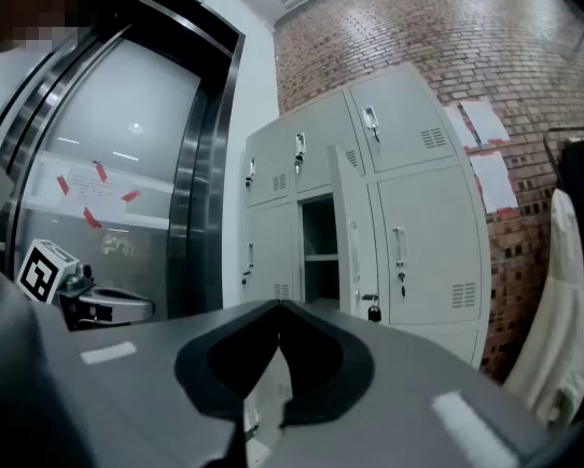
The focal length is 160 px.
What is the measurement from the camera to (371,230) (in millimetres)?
424

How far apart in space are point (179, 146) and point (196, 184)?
0.276 meters

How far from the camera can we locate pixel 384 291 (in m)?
0.416

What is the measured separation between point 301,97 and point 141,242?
152.2 centimetres

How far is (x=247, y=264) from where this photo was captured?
2.360 feet

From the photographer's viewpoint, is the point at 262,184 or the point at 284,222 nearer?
the point at 284,222

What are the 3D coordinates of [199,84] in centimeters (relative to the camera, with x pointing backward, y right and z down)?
(-79.3, -66.3, -106.8)

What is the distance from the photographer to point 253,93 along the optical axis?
39.46 inches

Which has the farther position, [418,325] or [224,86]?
[224,86]

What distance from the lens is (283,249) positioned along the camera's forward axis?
618 mm

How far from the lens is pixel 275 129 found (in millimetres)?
706

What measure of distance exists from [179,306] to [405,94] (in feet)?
4.229

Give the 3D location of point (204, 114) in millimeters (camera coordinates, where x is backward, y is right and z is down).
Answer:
(-828, -580, -781)

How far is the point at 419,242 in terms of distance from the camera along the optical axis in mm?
376

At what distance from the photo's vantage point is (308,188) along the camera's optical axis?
58.1cm

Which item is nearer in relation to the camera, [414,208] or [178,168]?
[414,208]

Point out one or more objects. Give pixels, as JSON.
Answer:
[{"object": "padlock", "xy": [373, 313]}]

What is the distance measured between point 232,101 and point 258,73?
0.732m
